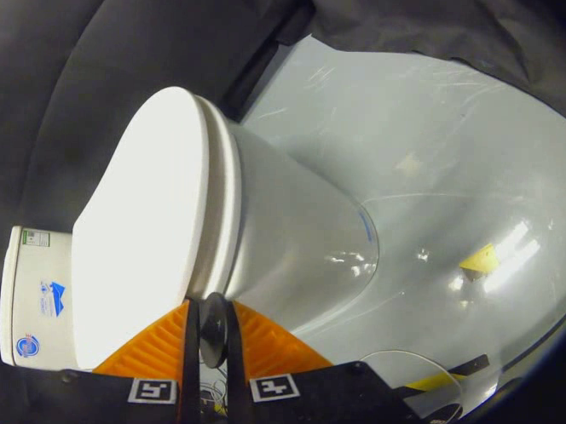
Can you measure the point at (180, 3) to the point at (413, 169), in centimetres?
71.7 centimetres
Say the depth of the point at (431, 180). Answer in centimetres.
45.0 centimetres
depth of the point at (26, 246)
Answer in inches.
15.1 inches
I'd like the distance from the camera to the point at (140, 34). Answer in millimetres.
489 millimetres
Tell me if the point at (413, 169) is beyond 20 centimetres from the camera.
yes
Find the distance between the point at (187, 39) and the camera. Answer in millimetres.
580 millimetres
